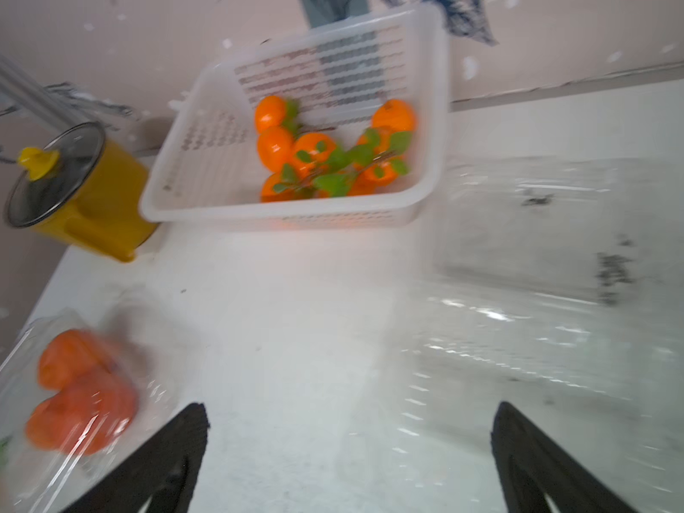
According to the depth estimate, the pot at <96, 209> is 40.2 cm from the camera.
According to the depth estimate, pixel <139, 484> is 6.7 cm from the camera.
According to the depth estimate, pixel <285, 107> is 41.9 cm from the camera.
